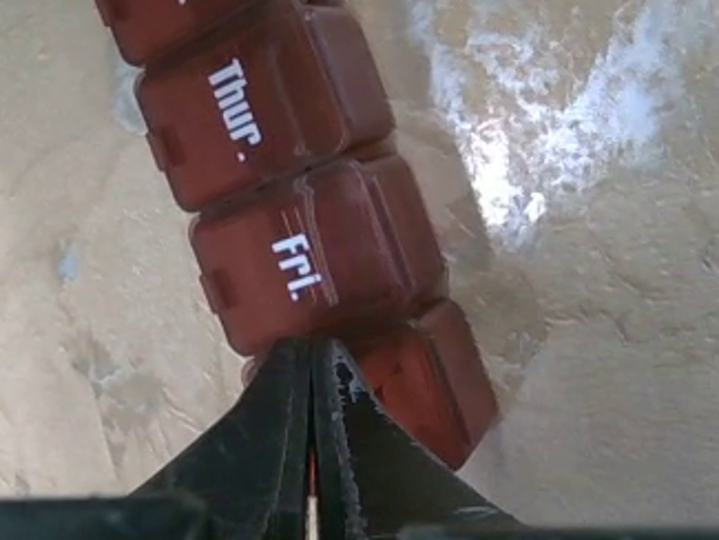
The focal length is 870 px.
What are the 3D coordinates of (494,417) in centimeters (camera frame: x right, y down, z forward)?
(2.4, 2.7, 16.0)

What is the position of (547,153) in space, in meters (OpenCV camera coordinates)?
(0.032, -0.020, 0.152)

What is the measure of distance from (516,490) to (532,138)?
0.067 m

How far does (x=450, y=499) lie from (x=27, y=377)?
16.6 centimetres

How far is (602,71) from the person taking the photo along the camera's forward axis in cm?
14.5

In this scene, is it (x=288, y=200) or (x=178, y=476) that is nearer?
(x=178, y=476)

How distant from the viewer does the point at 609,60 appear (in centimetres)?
14.4

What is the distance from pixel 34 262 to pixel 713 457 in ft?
0.511

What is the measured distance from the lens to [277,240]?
0.499 feet

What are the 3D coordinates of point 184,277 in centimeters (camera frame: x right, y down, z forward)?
(-3.9, 0.2, 19.1)

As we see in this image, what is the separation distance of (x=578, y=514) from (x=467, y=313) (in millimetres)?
43

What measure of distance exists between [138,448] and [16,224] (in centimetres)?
6.2

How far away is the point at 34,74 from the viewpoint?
0.645 feet

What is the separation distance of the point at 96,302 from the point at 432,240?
91mm

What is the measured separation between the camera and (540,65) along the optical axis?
0.149 meters

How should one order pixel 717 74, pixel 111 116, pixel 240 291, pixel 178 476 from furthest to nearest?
pixel 111 116
pixel 240 291
pixel 717 74
pixel 178 476

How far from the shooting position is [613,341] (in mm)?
154

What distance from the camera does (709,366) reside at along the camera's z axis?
0.488 ft

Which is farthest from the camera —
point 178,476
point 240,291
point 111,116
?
point 111,116

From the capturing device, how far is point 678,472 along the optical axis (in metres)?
0.155

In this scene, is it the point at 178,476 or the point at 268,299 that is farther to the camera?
the point at 268,299

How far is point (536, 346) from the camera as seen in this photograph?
16.1 cm
